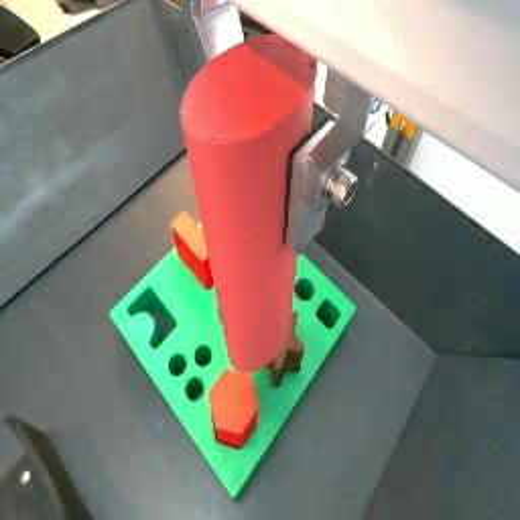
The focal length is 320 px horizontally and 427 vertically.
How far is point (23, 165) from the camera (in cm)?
46.7
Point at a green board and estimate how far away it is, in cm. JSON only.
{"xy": [169, 319], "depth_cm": 43.8}
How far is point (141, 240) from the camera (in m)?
0.516
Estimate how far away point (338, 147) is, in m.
0.107
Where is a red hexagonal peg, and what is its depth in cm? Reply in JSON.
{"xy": [234, 401], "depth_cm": 31.5}
